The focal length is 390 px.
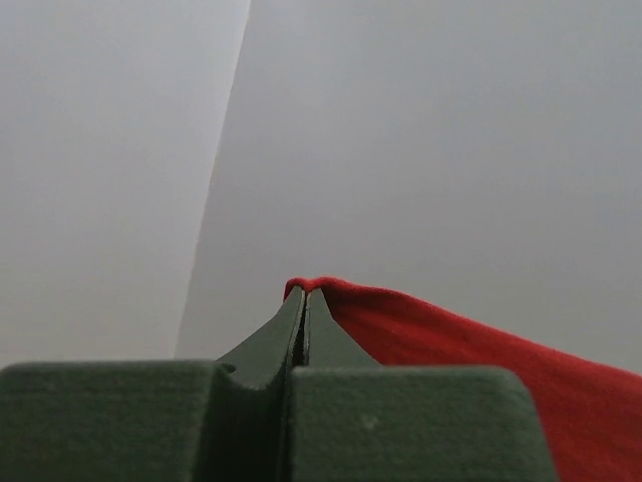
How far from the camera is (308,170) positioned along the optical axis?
64.2 cm

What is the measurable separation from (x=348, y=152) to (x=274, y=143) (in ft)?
0.405

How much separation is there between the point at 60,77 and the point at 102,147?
0.079 meters

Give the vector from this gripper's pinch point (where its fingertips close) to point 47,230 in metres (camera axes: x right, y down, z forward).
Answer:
(-0.242, -0.033, 0.200)

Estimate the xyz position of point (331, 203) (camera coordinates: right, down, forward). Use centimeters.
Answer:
(1.3, -6.9, 64.3)

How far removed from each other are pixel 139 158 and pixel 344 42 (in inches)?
14.16

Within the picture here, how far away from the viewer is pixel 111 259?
45.5 cm

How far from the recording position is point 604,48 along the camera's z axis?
1.841 ft

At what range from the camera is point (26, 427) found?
3.0 cm

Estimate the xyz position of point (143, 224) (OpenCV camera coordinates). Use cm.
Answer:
(-23.1, -2.8, 50.4)

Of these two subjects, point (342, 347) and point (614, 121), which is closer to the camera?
point (342, 347)

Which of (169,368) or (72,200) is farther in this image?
(72,200)

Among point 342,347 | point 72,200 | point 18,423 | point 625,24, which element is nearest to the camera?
point 18,423

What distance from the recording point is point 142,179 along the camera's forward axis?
483 millimetres

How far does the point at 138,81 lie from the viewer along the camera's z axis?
439 mm

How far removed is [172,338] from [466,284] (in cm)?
51.1

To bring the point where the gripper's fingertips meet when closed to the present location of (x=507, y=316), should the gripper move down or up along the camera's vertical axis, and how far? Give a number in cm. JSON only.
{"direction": "down", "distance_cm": 9.5}

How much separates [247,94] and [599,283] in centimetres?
63.2

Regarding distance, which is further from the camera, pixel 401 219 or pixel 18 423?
pixel 401 219

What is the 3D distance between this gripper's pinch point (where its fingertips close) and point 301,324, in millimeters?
41

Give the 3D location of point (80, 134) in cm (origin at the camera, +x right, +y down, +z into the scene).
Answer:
(-23.3, -10.7, 37.2)

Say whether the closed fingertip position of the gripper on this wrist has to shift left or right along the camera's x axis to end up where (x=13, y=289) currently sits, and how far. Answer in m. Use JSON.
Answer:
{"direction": "left", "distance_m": 0.257}

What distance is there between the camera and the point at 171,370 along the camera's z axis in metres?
0.033

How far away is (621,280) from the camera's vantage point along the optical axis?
1.954 feet

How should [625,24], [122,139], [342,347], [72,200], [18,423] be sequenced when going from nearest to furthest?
[18,423] < [342,347] < [72,200] < [122,139] < [625,24]

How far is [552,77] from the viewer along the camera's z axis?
1.886 feet

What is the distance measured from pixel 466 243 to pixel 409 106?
0.232 meters
